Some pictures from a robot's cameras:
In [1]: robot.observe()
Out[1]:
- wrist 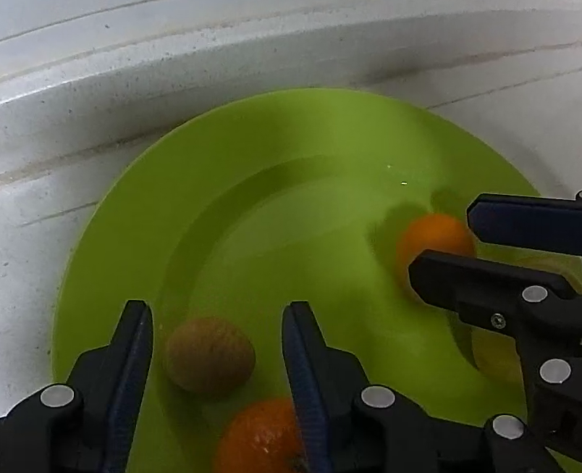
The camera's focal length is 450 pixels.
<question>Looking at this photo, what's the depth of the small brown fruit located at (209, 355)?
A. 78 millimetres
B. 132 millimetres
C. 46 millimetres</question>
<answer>B.</answer>
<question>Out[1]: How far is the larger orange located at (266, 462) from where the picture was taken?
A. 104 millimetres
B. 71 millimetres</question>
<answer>A.</answer>
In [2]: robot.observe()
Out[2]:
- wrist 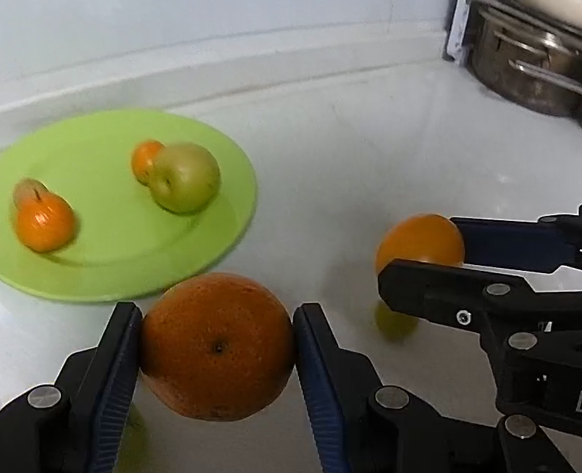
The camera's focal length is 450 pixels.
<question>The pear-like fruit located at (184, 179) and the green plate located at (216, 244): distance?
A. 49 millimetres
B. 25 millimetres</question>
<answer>A.</answer>
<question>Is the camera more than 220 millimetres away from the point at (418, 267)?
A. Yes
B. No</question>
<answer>B.</answer>
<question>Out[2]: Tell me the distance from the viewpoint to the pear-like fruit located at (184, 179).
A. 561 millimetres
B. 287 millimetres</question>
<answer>B.</answer>
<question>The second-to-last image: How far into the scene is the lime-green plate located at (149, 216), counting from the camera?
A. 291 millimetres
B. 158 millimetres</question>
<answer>B.</answer>
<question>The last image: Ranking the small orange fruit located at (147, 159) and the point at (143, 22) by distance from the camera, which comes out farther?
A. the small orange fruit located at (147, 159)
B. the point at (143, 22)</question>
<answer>B.</answer>
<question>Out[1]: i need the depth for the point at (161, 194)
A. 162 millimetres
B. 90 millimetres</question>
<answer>A.</answer>
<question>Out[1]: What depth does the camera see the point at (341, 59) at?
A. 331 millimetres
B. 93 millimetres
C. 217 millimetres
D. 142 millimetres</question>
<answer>C.</answer>
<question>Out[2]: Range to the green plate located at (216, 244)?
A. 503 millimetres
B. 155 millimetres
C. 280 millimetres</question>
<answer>C.</answer>
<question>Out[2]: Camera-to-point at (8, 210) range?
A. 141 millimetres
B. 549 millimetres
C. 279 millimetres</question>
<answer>C.</answer>
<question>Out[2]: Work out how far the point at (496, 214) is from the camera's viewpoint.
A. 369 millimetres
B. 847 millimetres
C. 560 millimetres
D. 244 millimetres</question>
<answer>A.</answer>
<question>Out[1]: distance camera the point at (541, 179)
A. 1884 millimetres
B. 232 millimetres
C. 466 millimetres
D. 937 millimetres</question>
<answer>B.</answer>
